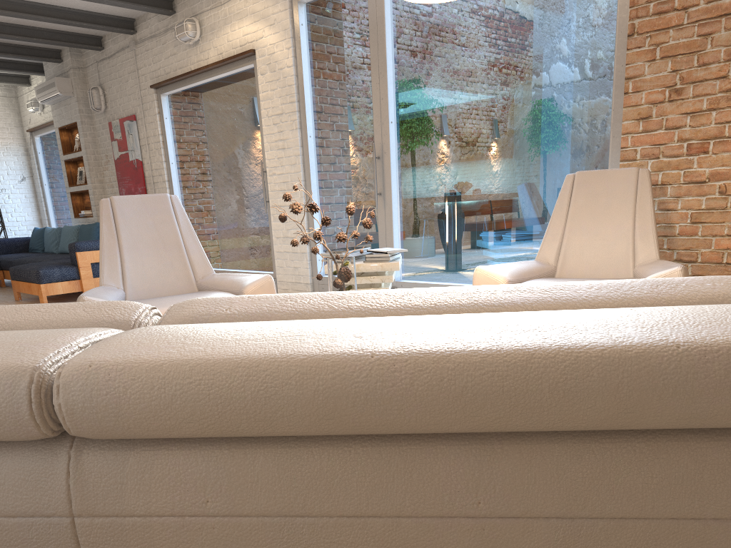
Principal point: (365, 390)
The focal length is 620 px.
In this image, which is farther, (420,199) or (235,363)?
(420,199)

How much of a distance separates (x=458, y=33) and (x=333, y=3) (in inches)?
53.6

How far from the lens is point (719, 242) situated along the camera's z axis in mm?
3474

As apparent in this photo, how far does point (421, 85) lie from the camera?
473cm

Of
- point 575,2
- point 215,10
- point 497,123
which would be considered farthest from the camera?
point 215,10

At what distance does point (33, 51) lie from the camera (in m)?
8.07

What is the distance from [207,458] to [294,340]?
0.53ft

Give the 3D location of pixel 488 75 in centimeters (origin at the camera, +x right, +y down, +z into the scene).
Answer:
(86, -219, 432)

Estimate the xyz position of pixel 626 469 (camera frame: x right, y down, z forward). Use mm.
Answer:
(268, 81, 638)

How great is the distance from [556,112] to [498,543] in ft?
13.3

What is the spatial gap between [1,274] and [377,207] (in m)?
6.42

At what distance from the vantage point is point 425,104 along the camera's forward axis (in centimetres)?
474

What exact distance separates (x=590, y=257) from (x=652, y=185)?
63 cm

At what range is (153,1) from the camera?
252 inches

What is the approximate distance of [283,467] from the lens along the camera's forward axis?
0.67 m

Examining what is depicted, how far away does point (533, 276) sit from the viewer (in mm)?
3456

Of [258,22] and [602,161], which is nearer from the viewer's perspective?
[602,161]

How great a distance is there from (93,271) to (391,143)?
3822mm

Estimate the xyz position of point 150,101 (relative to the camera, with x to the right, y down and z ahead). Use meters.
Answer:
(-2.53, -3.39, 7.32)

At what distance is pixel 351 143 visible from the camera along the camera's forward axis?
5.37m

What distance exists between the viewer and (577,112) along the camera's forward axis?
3.96m

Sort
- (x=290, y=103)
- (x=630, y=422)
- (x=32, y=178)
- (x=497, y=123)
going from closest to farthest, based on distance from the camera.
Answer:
(x=630, y=422) → (x=497, y=123) → (x=290, y=103) → (x=32, y=178)
